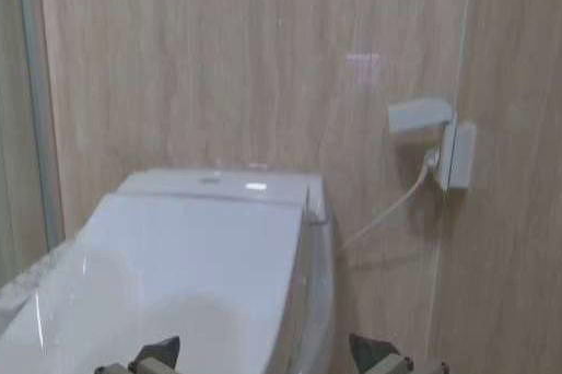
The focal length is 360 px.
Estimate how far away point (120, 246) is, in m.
0.571
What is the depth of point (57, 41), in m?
0.988
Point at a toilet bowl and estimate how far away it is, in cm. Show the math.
Pixel: (213, 259)
Edge pixels: (4, 332), (332, 330)
Size in the image = sqrt((332 - 4)^2 + (332 - 330)^2) = 328 px
Real size: about 51.9 cm
Distance from the camera = focal length * real size / size in the image = 360 * 51.9 / 328 = 57.0 cm
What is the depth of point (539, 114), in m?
0.444
